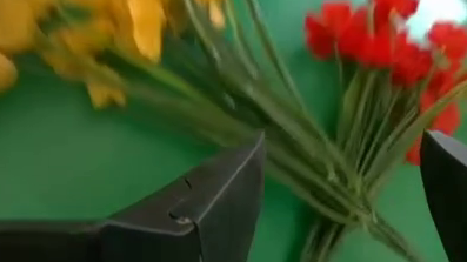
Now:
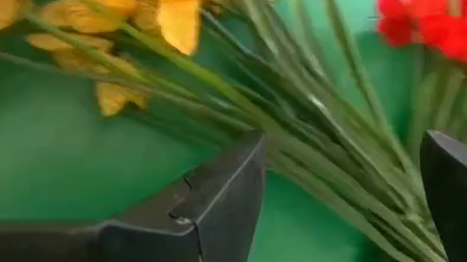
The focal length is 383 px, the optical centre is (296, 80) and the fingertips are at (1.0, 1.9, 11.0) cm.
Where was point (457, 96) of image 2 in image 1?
[373, 93]
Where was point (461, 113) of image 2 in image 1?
[377, 105]
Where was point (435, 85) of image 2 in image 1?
[356, 85]
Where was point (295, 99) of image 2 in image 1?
[234, 92]
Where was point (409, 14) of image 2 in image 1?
[331, 30]
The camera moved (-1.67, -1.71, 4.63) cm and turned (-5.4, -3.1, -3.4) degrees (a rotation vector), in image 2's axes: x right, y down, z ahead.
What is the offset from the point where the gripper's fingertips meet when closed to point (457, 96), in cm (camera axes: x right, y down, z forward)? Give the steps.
Match in image 1: (373, 93)
Lens distortion: small
Without the rotation = (373, 93) rotated by (5.4, 3.1, 3.4) degrees = (395, 62)
Disparity in x = 395 - 457 = -62 px
Pixels from centre = 395 - 296 = 99 px
Depth = (focal length * move right - pixels from centre * move ahead) / disparity = (383 * (-1.67) - 99 * 4.63) / (-62) = (-639.61 - 458.37) / (-62) = -1097.98 / (-62) = 17.7 cm
Right of the camera = (x - centre x) * depth / focal length = (457 - 296) * 17.7 / 383 = 7.4 cm
Down from the camera = (y - centre y) * depth / focal length = (96 - 80) * 17.7 / 383 = 0.7 cm
Offset = (right, down, depth) - fingertips = (7.4, 0.7, 17.7) - (1.0, 1.9, 11.0) = (6.4, -1.2, 6.7) cm
Would the fingertips close on that exact spot? no
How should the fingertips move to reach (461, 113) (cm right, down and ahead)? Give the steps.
Match in image 1: (377, 105)
Lens distortion: small
Without the rotation = (377, 105) rotated by (5.4, 3.1, 3.4) degrees = (398, 74)
Disparity in x = 398 - 461 = -63 px
Pixels from centre = 398 - 296 = 102 px
Depth = (focal length * move right - pixels from centre * move ahead) / disparity = (383 * (-1.67) - 102 * 4.63) / (-63) = (-639.61 - 472.26) / (-63) = -1111.87 / (-63) = 17.6 cm
Right of the camera = (x - centre x) * depth / focal length = (461 - 296) * 17.6 / 383 = 7.6 cm
Down from the camera = (y - centre y) * depth / focal length = (113 - 80) * 17.6 / 383 = 1.5 cm
Offset = (right, down, depth) - fingertips = (7.6, 1.5, 17.6) - (1.0, 1.9, 11.0) = (6.6, -0.4, 6.6) cm
Would the fingertips close on that exact spot? no
